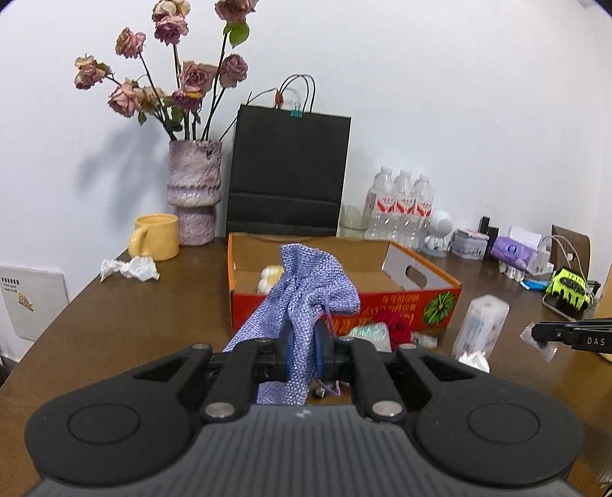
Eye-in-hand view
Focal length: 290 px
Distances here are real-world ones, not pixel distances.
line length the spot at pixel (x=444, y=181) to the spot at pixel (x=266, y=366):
34.4 in.
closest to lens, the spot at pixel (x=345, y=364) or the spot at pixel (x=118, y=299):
The spot at pixel (x=345, y=364).
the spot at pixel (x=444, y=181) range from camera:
31.1 in.
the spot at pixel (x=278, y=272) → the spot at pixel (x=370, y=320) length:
5.6 in.
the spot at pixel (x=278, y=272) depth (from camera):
15.8 in.
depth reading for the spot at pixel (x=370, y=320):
13.8 in.
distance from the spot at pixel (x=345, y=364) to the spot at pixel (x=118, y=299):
15.9 in.
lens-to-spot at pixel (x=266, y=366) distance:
3.6 in.
